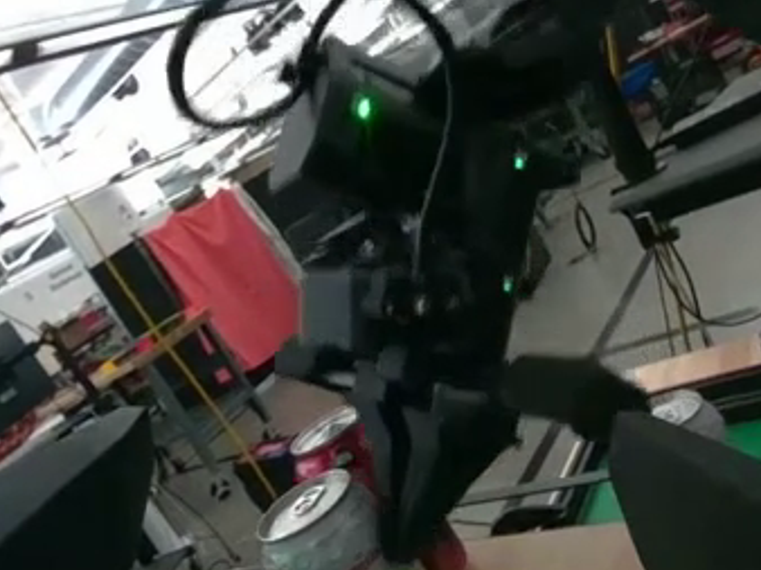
fingers to the red cola can located at <327, 449> forward along the tool axis: 278 mm
pre-approach fingertip alignment for the red cola can located at <327, 449>: left: 5 mm; down: 166 mm
